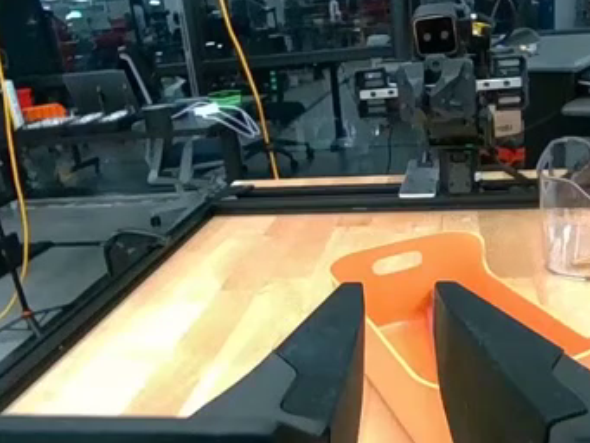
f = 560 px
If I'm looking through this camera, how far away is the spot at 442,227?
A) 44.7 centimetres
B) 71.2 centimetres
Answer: B) 71.2 centimetres
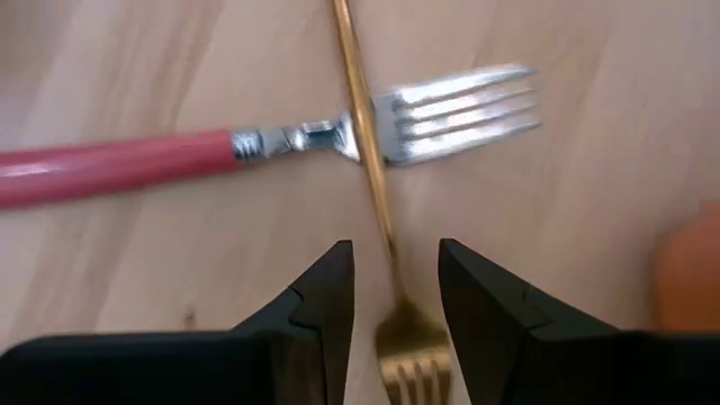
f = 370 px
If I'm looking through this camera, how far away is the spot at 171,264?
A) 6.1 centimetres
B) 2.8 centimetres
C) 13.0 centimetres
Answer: C) 13.0 centimetres
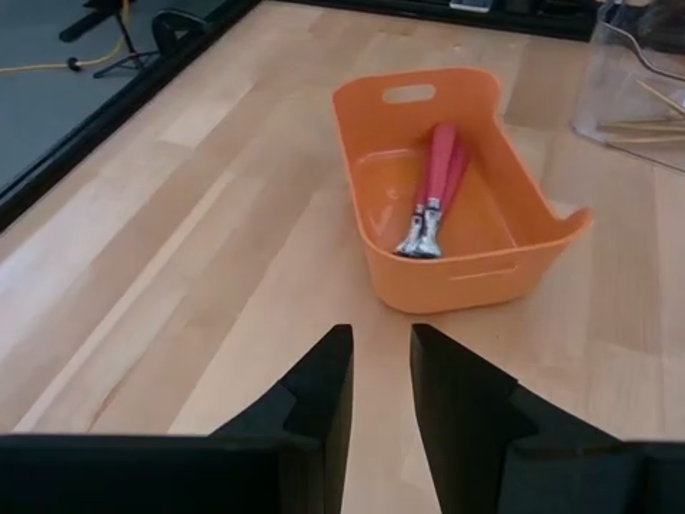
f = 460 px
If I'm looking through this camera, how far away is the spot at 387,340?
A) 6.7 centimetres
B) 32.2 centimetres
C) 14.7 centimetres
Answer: B) 32.2 centimetres
